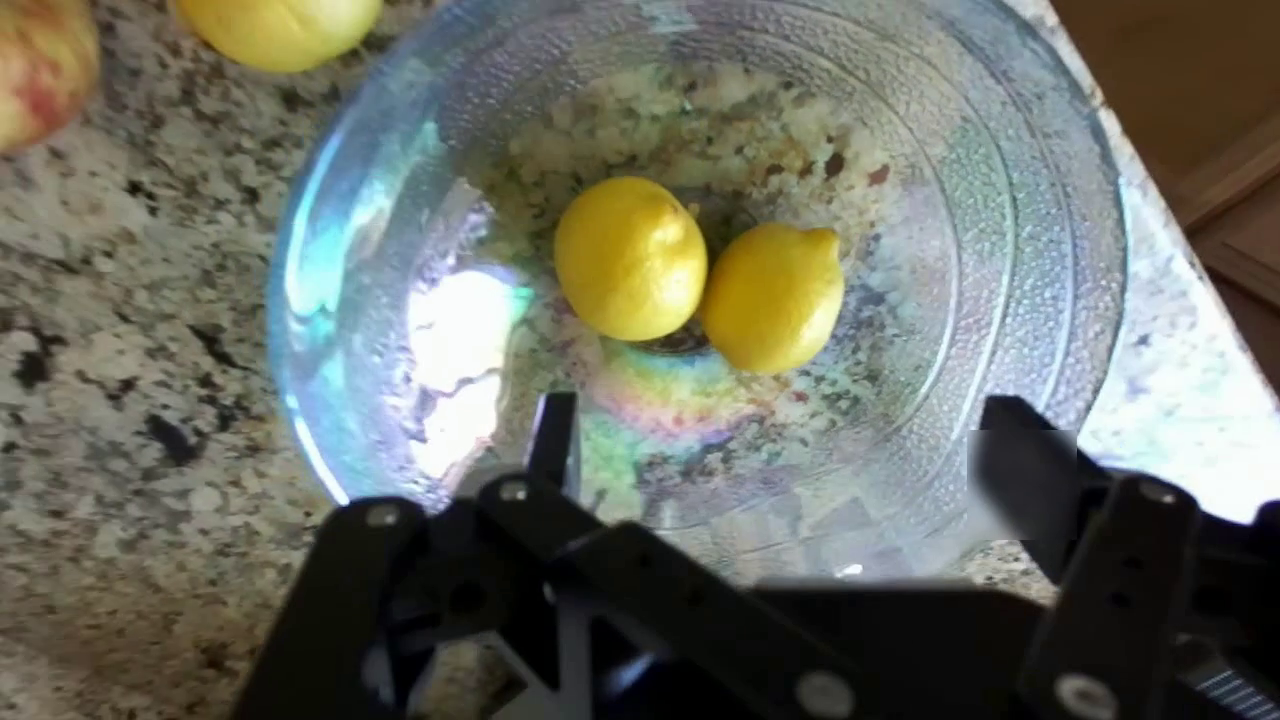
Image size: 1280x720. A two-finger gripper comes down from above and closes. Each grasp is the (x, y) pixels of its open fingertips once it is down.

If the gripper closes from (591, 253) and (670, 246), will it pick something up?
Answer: No

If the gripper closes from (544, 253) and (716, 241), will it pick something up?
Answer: Yes

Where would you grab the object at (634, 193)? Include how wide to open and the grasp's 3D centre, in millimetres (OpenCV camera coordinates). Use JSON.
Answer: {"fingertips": [[533, 261], [727, 238]], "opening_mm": 81, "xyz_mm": [-6, -47, 304]}

